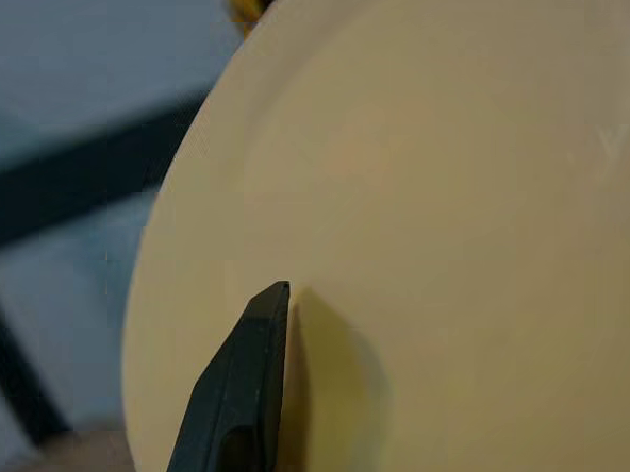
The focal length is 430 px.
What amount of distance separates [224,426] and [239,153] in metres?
0.109

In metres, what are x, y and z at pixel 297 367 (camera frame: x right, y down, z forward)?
(-0.004, 0.031, 0.101)

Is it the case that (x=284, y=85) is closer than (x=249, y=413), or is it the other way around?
(x=249, y=413)

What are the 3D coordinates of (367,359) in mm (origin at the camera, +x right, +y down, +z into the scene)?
(12, 28, 96)

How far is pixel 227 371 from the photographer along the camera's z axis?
0.079m

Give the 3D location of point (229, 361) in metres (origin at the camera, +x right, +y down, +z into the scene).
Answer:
(-0.016, 0.024, 0.080)

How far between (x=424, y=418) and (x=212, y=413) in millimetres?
41

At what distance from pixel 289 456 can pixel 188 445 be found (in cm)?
2.7

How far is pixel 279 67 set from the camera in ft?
0.515

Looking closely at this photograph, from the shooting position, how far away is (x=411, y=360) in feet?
0.294

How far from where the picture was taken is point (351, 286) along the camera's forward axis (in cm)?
10.7

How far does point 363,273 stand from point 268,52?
9.7 cm

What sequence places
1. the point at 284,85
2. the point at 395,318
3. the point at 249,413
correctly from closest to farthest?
the point at 249,413 → the point at 395,318 → the point at 284,85

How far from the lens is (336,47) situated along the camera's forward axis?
0.476 feet

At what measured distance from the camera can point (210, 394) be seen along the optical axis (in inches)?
2.95

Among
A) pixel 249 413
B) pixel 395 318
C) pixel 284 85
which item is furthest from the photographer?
pixel 284 85

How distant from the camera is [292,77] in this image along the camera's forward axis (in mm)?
154

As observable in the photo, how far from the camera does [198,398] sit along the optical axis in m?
0.075

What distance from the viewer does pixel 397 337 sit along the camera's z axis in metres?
0.094

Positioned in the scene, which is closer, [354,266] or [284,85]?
[354,266]
